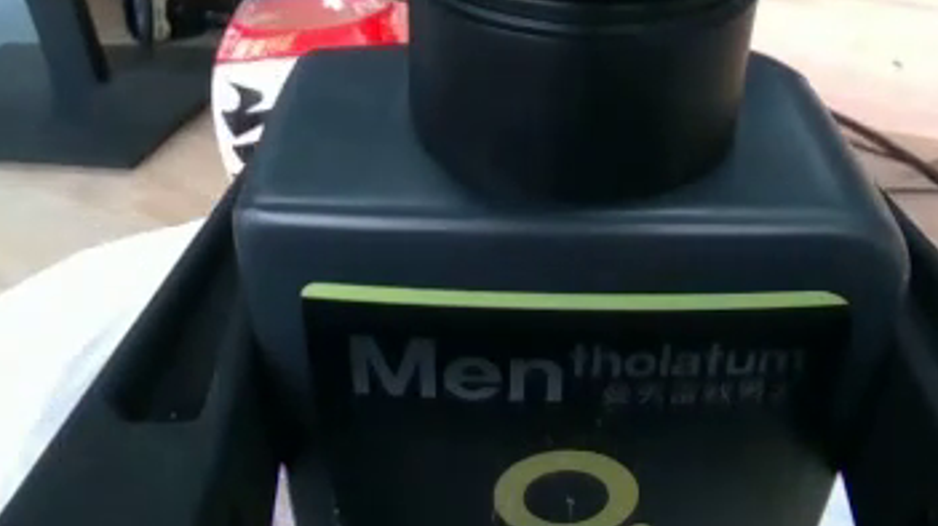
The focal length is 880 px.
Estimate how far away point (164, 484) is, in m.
0.074
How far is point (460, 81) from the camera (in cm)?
8.1
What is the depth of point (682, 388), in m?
0.088
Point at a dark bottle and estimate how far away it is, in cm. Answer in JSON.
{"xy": [570, 244], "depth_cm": 8.2}
